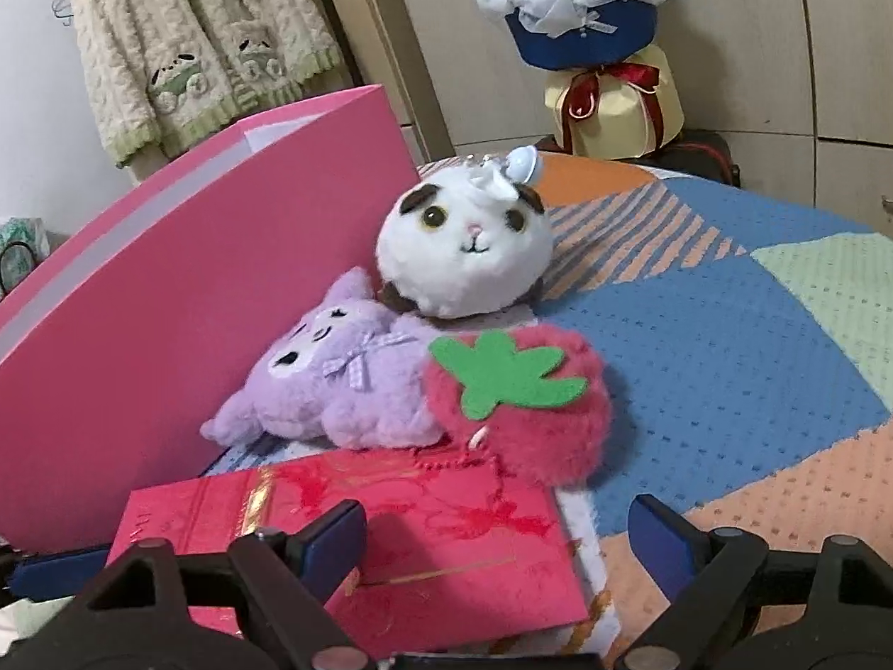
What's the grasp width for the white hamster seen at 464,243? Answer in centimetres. Probably around 6.6 cm.
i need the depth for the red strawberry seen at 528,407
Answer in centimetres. I'd estimate 15.5 cm.
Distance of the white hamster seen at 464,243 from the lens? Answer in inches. It's 7.9 in away.
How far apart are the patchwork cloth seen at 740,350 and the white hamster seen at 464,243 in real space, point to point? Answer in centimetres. About 11.9 cm apart.
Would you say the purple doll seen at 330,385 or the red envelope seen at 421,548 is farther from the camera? The purple doll is further.
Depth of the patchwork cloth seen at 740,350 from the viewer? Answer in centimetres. The camera is 20.0 cm from the patchwork cloth seen at 740,350.
